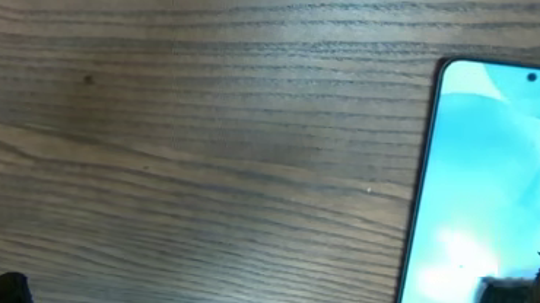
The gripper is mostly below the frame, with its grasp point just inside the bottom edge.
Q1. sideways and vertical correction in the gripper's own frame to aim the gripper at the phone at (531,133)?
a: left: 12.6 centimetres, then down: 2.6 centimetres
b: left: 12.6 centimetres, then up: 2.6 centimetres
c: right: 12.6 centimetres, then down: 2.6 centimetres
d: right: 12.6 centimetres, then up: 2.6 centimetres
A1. c

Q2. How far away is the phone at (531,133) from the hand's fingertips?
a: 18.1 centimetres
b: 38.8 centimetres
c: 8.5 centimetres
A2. a

